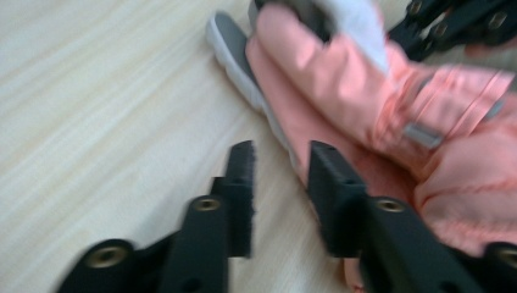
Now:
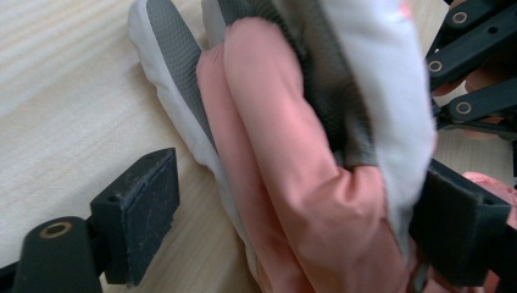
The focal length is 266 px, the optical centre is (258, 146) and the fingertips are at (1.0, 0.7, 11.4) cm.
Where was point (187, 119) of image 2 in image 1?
[244, 80]
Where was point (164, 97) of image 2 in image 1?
[230, 72]
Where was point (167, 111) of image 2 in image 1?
[232, 80]
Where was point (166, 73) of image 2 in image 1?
[230, 57]
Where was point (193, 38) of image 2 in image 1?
[244, 33]
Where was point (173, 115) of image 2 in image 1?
[236, 82]
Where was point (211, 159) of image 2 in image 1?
[261, 101]
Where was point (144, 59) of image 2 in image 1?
[217, 52]
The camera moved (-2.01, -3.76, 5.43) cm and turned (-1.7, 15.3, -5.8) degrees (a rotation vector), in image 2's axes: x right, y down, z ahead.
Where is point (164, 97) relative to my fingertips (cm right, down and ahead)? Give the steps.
Same point in image 1: (230, 72)
Lens distortion: small
With the camera's turn undone = (230, 72) rotated by (1.7, -15.3, 5.8) degrees = (163, 52)
Shift in y = 52 - 97 = -45 px
Pixels from centre = 52 - 146 = -94 px
Depth = (focal length × move down - pixels from centre × move ahead) / shift = (266 × (-3.76) - (-94) × 5.43) / (-45) = (-1000.16 - (-510.42)) / (-45) = -489.74 / (-45) = 10.9 cm
Right of the camera = (x - centre x) × depth / focal length = (164 - 258) × 10.9 / 266 = -3.9 cm
Down from the camera = (y - centre y) × depth / focal length = (97 - 146) × 10.9 / 266 = -2.0 cm
Offset = (right, down, depth) - fingertips = (-3.9, -2.0, 10.9) - (1.0, 0.7, 11.4) = (-4.9, -2.7, -0.5) cm
Between the fingers? no
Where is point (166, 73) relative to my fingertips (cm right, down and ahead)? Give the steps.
Same point in image 1: (230, 57)
Lens distortion: small
With the camera's turn undone = (230, 57) rotated by (1.7, -15.3, 5.8) degrees = (164, 36)
Shift in y = 36 - 73 = -37 px
Pixels from centre = 36 - 146 = -110 px
Depth = (focal length × move down - pixels from centre × move ahead) / shift = (266 × (-3.76) - (-110) × 5.43) / (-37) = (-1000.16 - (-597.3)) / (-37) = -402.86 / (-37) = 10.9 cm
Right of the camera = (x - centre x) × depth / focal length = (166 - 258) × 10.9 / 266 = -3.8 cm
Down from the camera = (y - centre y) × depth / focal length = (73 - 146) × 10.9 / 266 = -3.0 cm
Offset = (right, down, depth) - fingertips = (-3.8, -3.0, 10.9) - (1.0, 0.7, 11.4) = (-4.8, -3.7, -0.5) cm
Between the fingers? no
